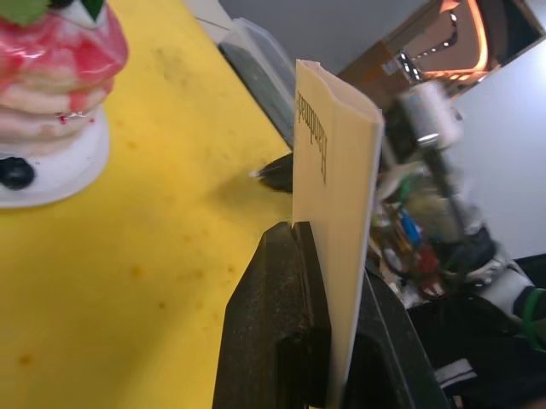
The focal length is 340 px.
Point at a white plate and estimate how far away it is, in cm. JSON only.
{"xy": [65, 172], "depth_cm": 15.0}
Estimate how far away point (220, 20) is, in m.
0.542
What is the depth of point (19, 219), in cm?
13.4
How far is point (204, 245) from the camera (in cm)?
20.8
